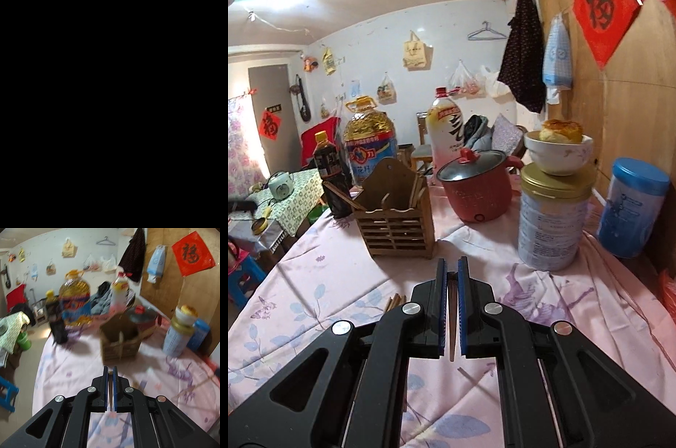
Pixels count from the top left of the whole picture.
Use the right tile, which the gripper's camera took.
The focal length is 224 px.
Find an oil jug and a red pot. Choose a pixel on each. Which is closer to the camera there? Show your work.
Oil jug: at (369, 146), depth ~ 60.1 cm
Red pot: at (477, 190), depth ~ 47.2 cm
Comparison: 47.2 < 60.1
Closer: red pot
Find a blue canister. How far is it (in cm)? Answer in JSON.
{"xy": [631, 207], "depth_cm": 31.1}
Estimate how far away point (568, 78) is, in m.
0.71
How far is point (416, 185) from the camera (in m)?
0.39
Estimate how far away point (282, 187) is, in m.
1.41
